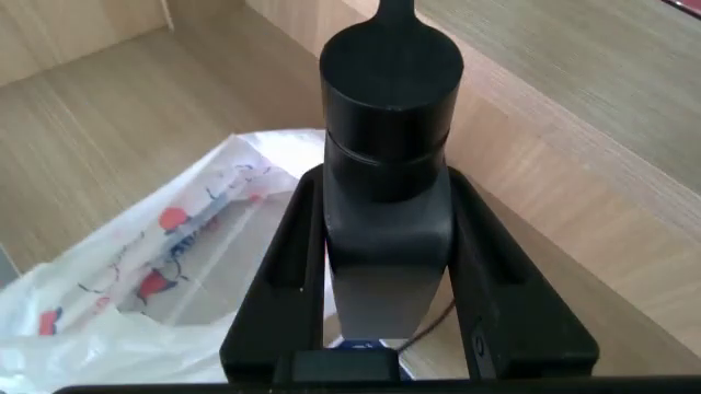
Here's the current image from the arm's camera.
Give the depth of the point at (530, 338) relative to the camera. Answer in a sentence.
The point at (530, 338) has a depth from the camera of 6.9 cm.
Distance of the point at (215, 291) from the lens? Answer in a sentence.
Seen from the camera, the point at (215, 291) lies at a depth of 36.0 cm.
Depth estimate for the point at (668, 351), please. Answer in a sentence.
Looking through the camera, the point at (668, 351) is about 38.4 cm away.
Give me the range from the camera to the point at (261, 177). Answer in a sentence.
Relative to the camera, the point at (261, 177) sits at a depth of 40.1 cm.
Next: the point at (267, 62) or the point at (33, 281), which is closer to the camera? Answer in a sentence.
Comparing the point at (267, 62) with the point at (33, 281), the nearer to the camera is the point at (33, 281).
Compute the depth of the point at (29, 66) in camera coordinates. Answer in a sentence.
The camera sees the point at (29, 66) at a depth of 47.5 cm.
